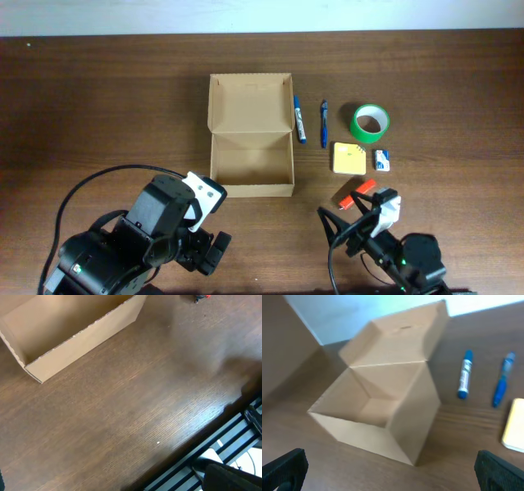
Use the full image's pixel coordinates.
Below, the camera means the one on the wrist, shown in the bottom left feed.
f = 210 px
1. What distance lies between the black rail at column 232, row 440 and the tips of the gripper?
About 33.3 cm from the black rail at column 232, row 440.
